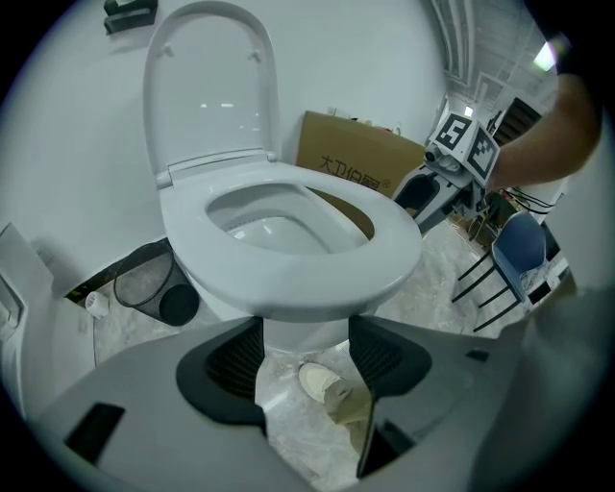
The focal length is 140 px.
> Given 30 in, is pixel column 275, row 165 nearer the camera than that?
a: No
b: Yes
b: Yes
> Work out how far pixel column 281, row 119 is from the camera's viewpoint.
a: 24 in
b: 16 in
a: 24 in
> From where this photo was taken, how far away is pixel column 434, row 272?
a: 37 in
b: 53 in
c: 25 in
a: 37 in
> What's the camera depth reading for pixel column 429, row 188?
a: 5 in
b: 3 in
c: 8 in
c: 8 in
> Depth difference? pixel column 329, row 366 vs. pixel column 267, row 113.
a: 2 in
b: 4 in
c: 1 in
b: 4 in
> What is the distance between pixel column 329, row 366 and pixel column 275, row 165, measured point to point?
a: 16 in
b: 30 in
c: 54 in
d: 99 in
b: 30 in
> depth of pixel column 399, row 201
a: 9 in
b: 5 in
c: 16 in
a: 9 in
